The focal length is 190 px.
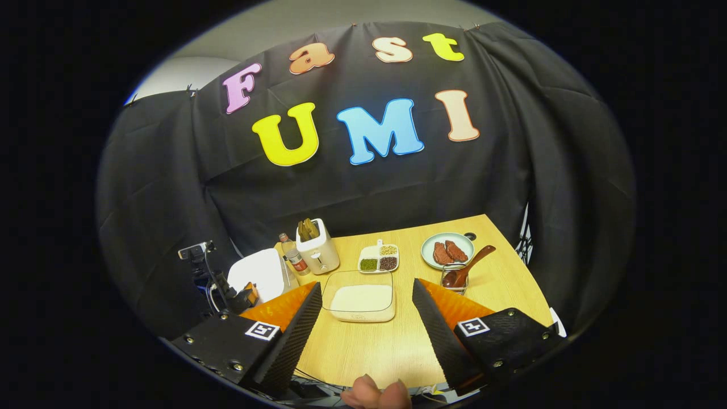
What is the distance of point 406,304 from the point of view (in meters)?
0.478

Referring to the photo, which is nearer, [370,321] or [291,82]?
[370,321]

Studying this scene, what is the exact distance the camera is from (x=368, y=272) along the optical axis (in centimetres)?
61.2

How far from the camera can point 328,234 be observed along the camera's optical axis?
0.725 m

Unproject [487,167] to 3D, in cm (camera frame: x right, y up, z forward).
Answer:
(63.3, 24.0, 76.6)

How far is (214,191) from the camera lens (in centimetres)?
79.5

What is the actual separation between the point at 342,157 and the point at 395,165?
0.810 ft

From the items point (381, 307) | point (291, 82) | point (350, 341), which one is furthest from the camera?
point (291, 82)

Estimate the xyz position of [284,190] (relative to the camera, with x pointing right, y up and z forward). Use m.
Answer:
(-0.408, 0.104, 0.870)

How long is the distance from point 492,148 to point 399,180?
54.0 centimetres

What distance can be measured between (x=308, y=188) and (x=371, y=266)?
516mm

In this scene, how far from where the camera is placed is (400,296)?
1.682 feet

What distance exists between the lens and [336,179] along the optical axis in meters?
0.852

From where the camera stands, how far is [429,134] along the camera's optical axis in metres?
0.740

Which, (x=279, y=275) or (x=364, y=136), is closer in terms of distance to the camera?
(x=279, y=275)

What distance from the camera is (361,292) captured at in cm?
55.3

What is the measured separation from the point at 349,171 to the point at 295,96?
495 mm

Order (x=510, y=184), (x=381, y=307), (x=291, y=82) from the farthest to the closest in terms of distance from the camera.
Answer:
(x=510, y=184) → (x=291, y=82) → (x=381, y=307)

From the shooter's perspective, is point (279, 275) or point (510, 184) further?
point (510, 184)

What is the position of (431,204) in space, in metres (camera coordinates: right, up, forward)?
(0.342, 0.025, 0.896)

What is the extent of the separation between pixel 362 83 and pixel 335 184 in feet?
1.869

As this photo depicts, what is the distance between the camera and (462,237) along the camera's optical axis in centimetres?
65.0

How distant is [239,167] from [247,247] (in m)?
0.587
